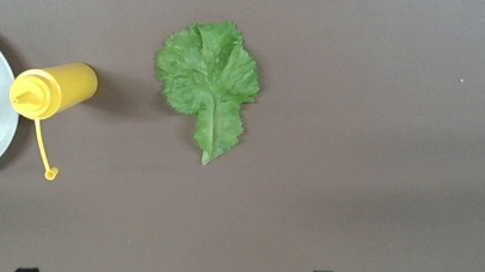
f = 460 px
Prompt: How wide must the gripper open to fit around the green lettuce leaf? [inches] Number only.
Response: 4.2

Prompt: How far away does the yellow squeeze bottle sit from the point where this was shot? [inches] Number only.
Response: 16.4

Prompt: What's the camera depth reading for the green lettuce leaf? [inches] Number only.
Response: 21.4

